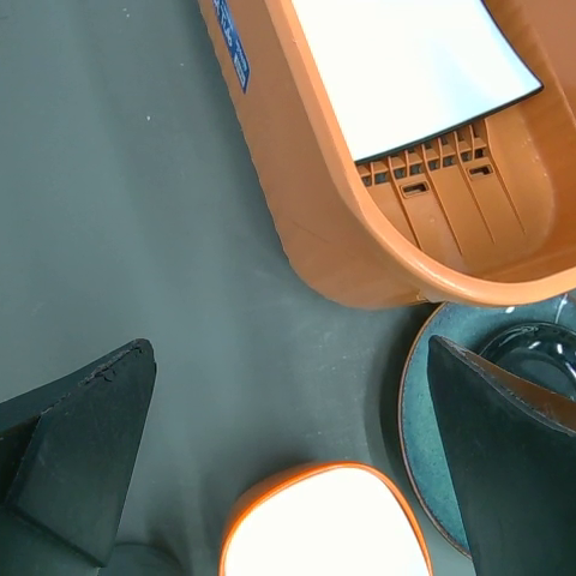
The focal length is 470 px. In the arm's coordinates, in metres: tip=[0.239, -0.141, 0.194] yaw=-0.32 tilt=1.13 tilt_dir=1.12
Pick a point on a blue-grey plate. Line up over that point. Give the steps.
Blue-grey plate: pixel (469, 327)
Going straight down, the gripper lands at: (220, 377)
Error right in the picture: about 0.185 m
Error up in the picture: about 0.039 m
Picture right, in the arm's axes = (cos(yaw), sin(yaw)) = (cos(-0.32), sin(-0.32)) = (0.949, -0.315)
Picture up, in the arm's axes = (-sin(yaw), cos(yaw)) = (0.315, 0.949)
Move = error right * picture right + error up * picture up = 0.185 * (0.949, -0.315) + 0.039 * (0.315, 0.949) = (0.188, -0.021) m
Target = tip + move = (0.239, -0.141) + (0.188, -0.021) = (0.427, -0.162) m
Distance to move = sqrt(0.188^2 + (-0.021)^2) = 0.189 m
Already lined up (within 0.02 m)? 0.189 >= 0.02, so no
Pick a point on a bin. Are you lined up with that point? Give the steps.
Bin: pixel (534, 201)
Going straight down, the gripper lands at: (220, 377)
Error right in the picture: about 0.249 m
Error up in the picture: about 0.145 m
Picture right, in the arm's axes = (cos(yaw), sin(yaw)) = (cos(-0.32), sin(-0.32)) = (0.949, -0.315)
Picture up, in the arm's axes = (-sin(yaw), cos(yaw)) = (0.315, 0.949)
Move = error right * picture right + error up * picture up = 0.249 * (0.949, -0.315) + 0.145 * (0.315, 0.949) = (0.282, 0.059) m
Target = tip + move = (0.239, -0.141) + (0.282, 0.059) = (0.521, -0.082) m
Distance to move = sqrt(0.282^2 + 0.059^2) = 0.288 m
Lined up (within 0.02 m)? 0.288 >= 0.02, so no
